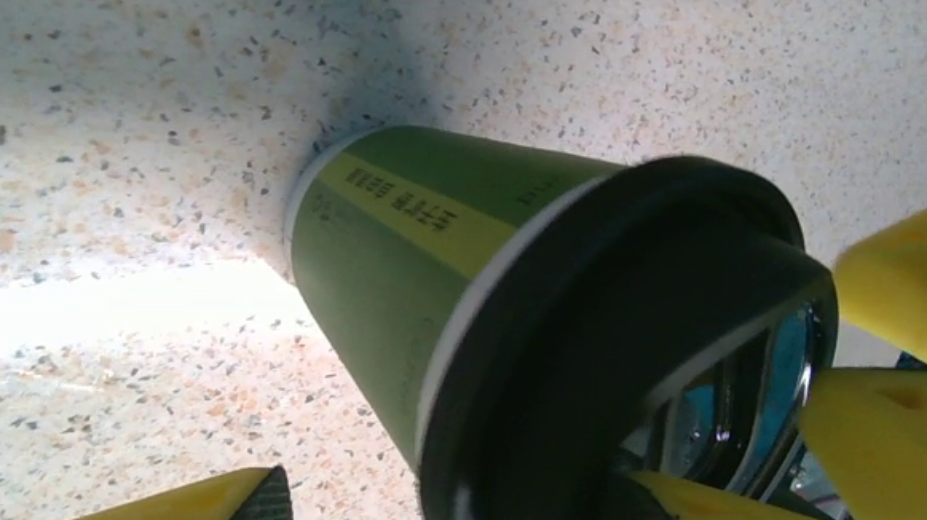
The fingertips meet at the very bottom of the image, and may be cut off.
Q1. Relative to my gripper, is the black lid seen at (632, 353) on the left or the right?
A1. right

